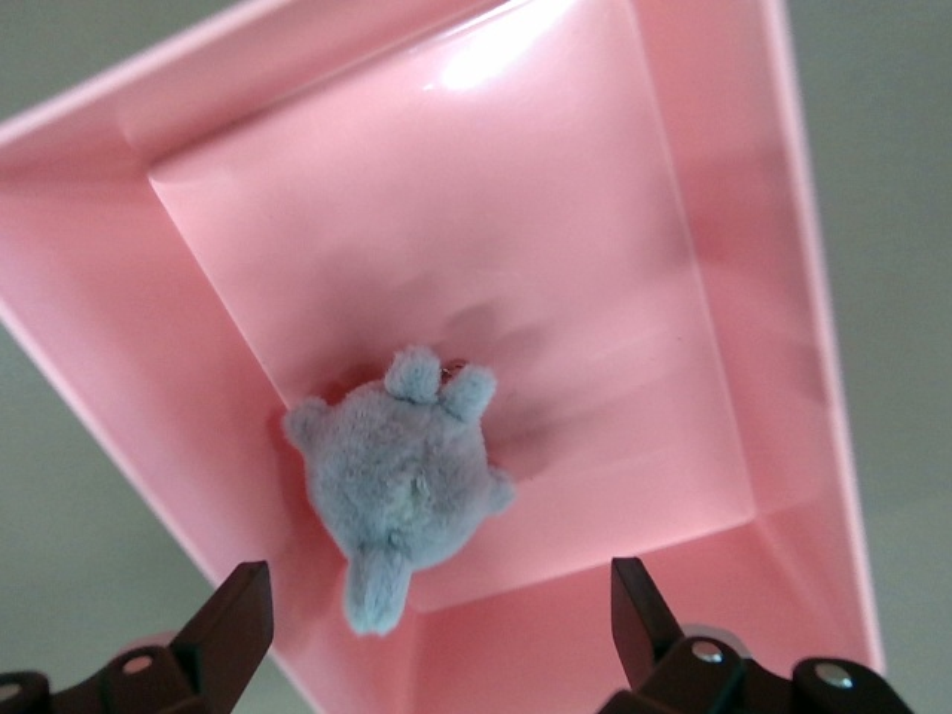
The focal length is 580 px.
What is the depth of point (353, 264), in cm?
27.0
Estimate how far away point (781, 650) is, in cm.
27.0
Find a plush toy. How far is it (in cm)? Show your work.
Location: (402, 479)
Opposite edges: (321, 515), (486, 461)
Size in the image = √((486 − 321)² + (515 − 461)²) = 174 px
True size ≈ 7.8 cm
Distance = focal length × true size ÷ size in the image = 580 × 7.8 ÷ 174 = 26.0 cm
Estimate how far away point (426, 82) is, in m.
0.236
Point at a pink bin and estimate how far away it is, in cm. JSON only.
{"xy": [554, 192], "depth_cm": 25.4}
